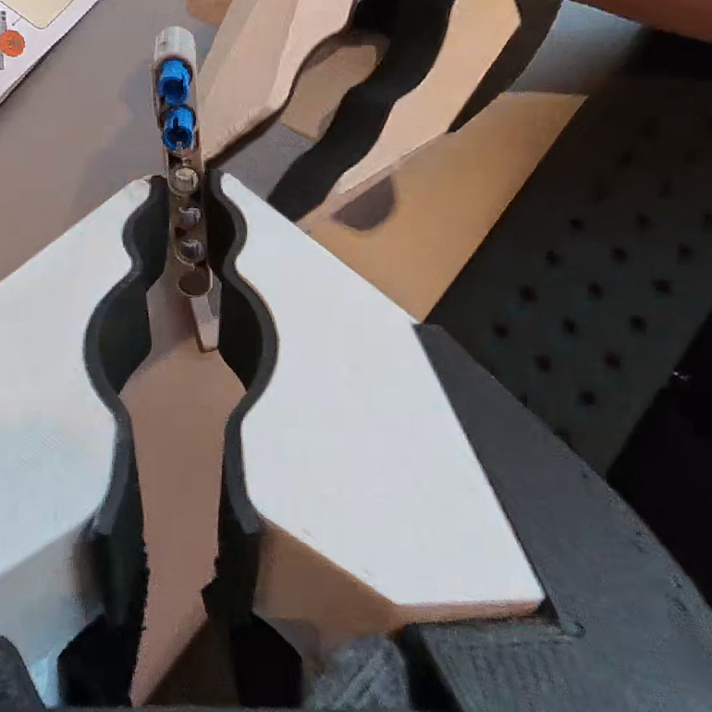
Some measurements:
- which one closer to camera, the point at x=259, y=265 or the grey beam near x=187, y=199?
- the point at x=259, y=265
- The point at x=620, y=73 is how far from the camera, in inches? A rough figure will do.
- 16 inches
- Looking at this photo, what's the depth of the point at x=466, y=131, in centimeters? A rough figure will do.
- 38 centimeters
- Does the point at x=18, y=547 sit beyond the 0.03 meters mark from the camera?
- yep
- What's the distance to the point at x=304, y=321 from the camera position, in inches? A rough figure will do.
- 4 inches
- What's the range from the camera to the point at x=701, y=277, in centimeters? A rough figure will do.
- 39 centimeters
